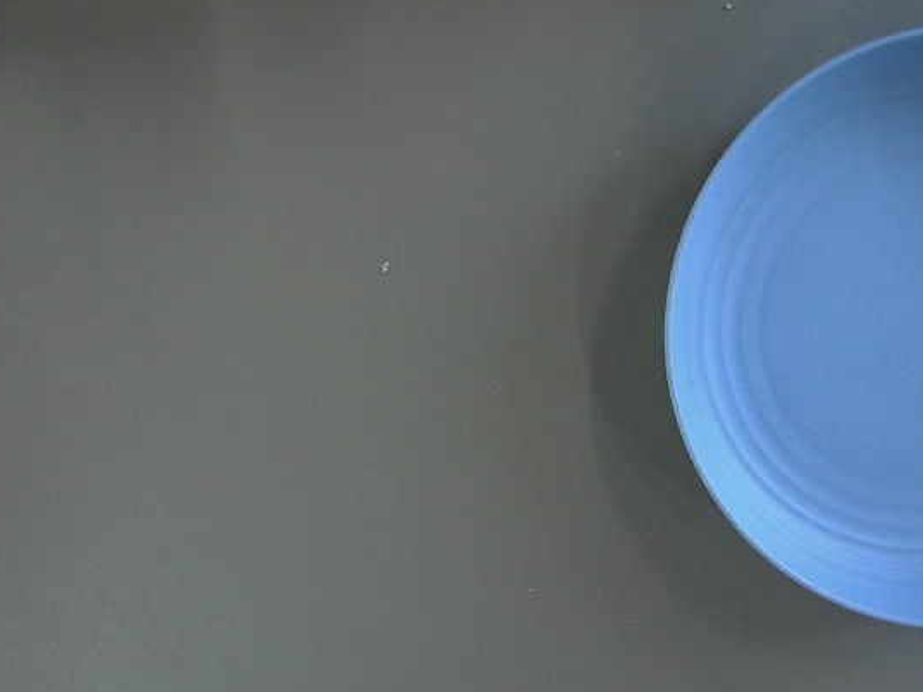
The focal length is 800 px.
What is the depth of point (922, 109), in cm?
31.6
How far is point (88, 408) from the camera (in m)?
0.337
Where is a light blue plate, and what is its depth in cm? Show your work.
Pixel: (834, 288)
Edge pixels: (831, 61), (831, 598)
Apparent span = 598 − 61 = 537 px
Real span ≈ 20.3 cm
Depth = focal length × real span ÷ apparent span = 800 × 20.3 ÷ 537 = 30.2 cm
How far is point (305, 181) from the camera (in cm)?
33.2
